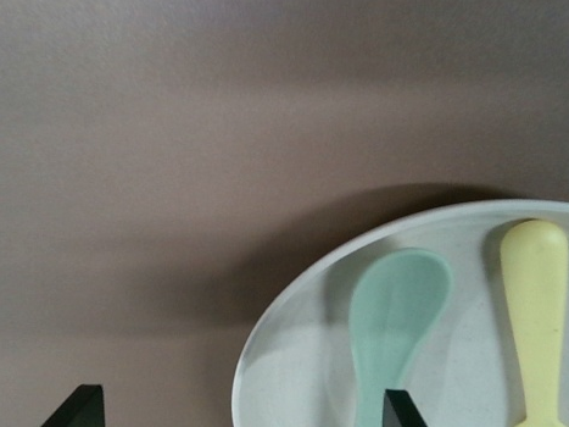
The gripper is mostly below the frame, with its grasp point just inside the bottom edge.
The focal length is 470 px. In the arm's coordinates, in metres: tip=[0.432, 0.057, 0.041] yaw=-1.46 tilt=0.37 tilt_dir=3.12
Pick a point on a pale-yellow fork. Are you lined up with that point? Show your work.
Pale-yellow fork: pixel (537, 328)
Where the gripper would land: (252, 357)
Error right in the image ~ 0.116 m
Error up in the image ~ 0.010 m
Image right, in the arm's axes = (cos(yaw), sin(yaw)) = (cos(-1.46), sin(-1.46)) = (0.111, -0.994)
Image up, in the arm's axes = (-sin(yaw), cos(yaw)) = (0.994, 0.111)
Move = error right * image right + error up * image up = 0.116 * (0.111, -0.994) + 0.010 * (0.994, 0.111) = (0.023, -0.114) m
Goal = tip + move = (0.432, 0.057) + (0.023, -0.114) = (0.455, -0.057) m
Distance to move = sqrt(0.023**2 + (-0.114)**2) = 0.116 m
Lined up (within 0.02 m)? 0.116 >= 0.02, so no
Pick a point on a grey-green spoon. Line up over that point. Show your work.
Grey-green spoon: pixel (392, 328)
Where the gripper would land: (252, 357)
Error right in the image ~ 0.057 m
Error up in the image ~ 0.011 m
Image right, in the arm's axes = (cos(yaw), sin(yaw)) = (cos(-1.46), sin(-1.46)) = (0.111, -0.994)
Image up, in the arm's axes = (-sin(yaw), cos(yaw)) = (0.994, 0.111)
Move = error right * image right + error up * image up = 0.057 * (0.111, -0.994) + 0.011 * (0.994, 0.111) = (0.017, -0.055) m
Goal = tip + move = (0.432, 0.057) + (0.017, -0.055) = (0.449, 0.002) m
Distance to move = sqrt(0.017**2 + (-0.055)**2) = 0.058 m
Lined up already (within 0.02 m)? 0.058 >= 0.02, so no
